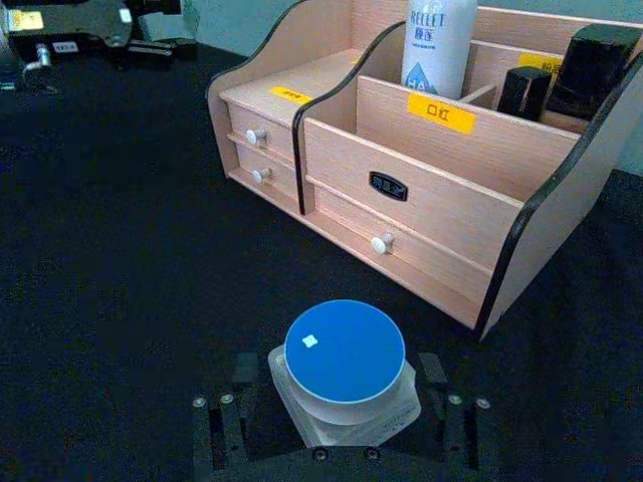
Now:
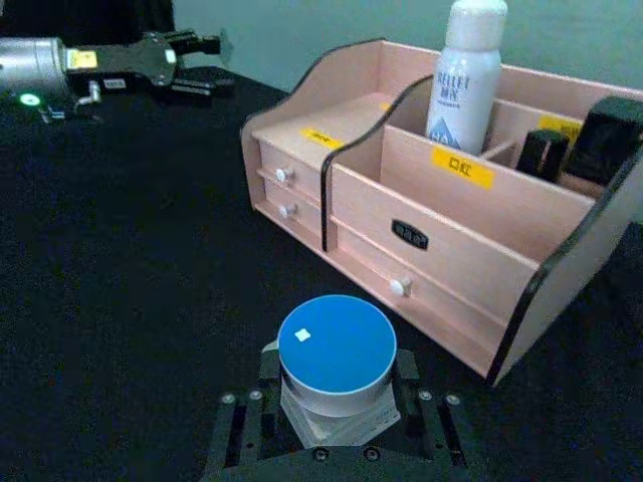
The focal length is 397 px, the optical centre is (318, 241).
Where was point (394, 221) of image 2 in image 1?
[372, 174]
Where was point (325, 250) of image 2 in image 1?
[302, 213]
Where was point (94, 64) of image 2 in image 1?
[40, 25]
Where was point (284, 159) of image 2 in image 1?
[255, 119]
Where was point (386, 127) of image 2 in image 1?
[359, 77]
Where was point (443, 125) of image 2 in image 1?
[419, 70]
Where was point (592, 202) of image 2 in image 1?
[576, 137]
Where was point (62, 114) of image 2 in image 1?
[12, 85]
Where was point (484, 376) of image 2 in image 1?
[472, 328]
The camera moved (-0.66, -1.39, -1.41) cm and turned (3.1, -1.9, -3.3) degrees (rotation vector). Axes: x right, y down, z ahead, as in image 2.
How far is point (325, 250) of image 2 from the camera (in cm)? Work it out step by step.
Match in image 1: (302, 213)
Lens distortion: small
Corrected for the turn = (302, 213) rotated by (-3.1, 1.9, 3.3) degrees = (316, 234)
Disparity in y = 234 - 250 = -16 px
Pixels from centre = 234 - 241 = -7 px
Depth = (focal length · move down - pixels from centre · move ahead) / disparity = (397 · (-1.39) - (-7) · (-1.41)) / (-16) = (-551.83 - 9.87) / (-16) = -561.7 / (-16) = 35.1 cm
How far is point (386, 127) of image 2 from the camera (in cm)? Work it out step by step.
Match in image 1: (359, 77)
Lens distortion: small
Corrected for the turn = (359, 77) rotated by (-3.1, 1.9, 3.3) degrees = (380, 104)
Disparity in y = 104 - 127 = -23 px
Pixels from centre = 104 - 241 = -137 px
Depth = (focal length · move down - pixels from centre · move ahead) / disparity = (397 · (-1.39) - (-137) · (-1.41)) / (-23) = (-551.83 - 193.17) / (-23) = -745 / (-23) = 32.4 cm
